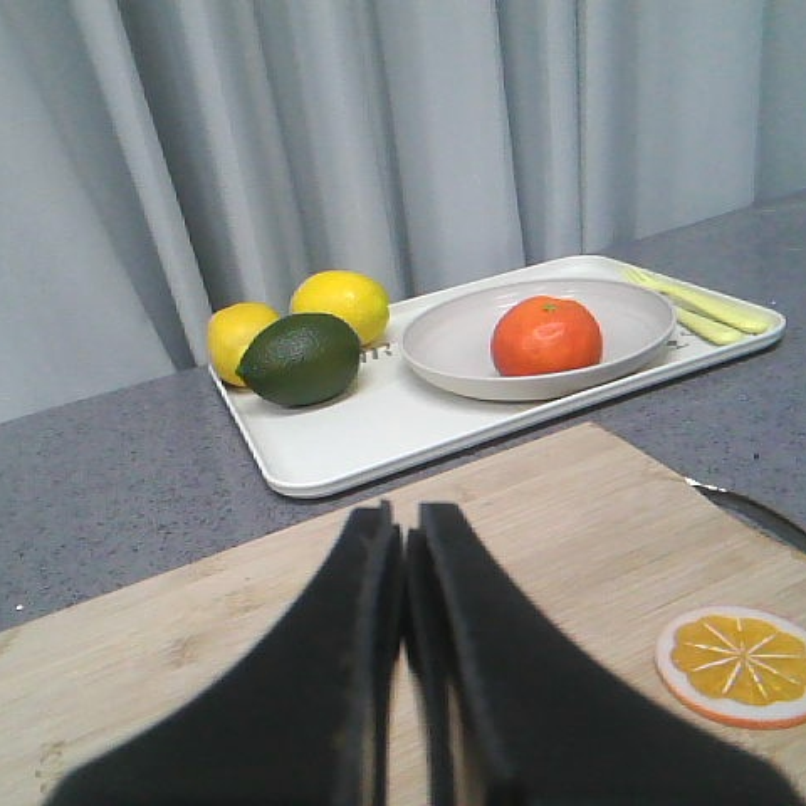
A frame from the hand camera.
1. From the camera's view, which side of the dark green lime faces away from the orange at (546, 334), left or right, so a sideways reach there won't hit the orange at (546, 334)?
Left.
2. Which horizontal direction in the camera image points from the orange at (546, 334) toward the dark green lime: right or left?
Left.
